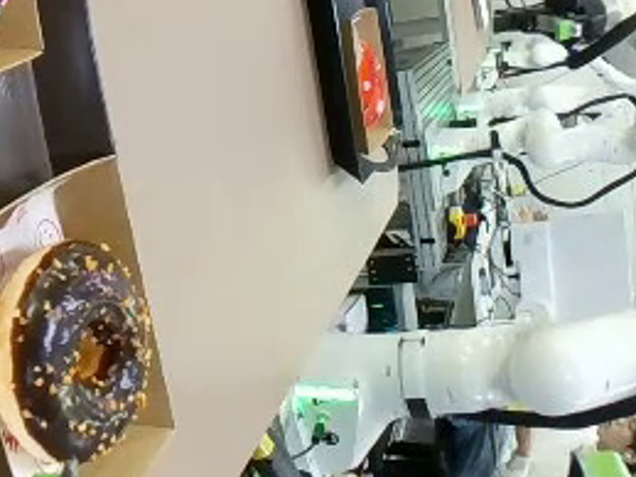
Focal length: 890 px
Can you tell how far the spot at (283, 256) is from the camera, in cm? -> About 71.3 cm.
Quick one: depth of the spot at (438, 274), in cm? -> About 284.7 cm.
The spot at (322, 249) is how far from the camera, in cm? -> About 82.3 cm.
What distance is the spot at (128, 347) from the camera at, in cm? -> About 38.8 cm.
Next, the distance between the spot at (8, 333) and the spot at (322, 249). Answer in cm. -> About 51.7 cm.
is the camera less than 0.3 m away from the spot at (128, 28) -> No.
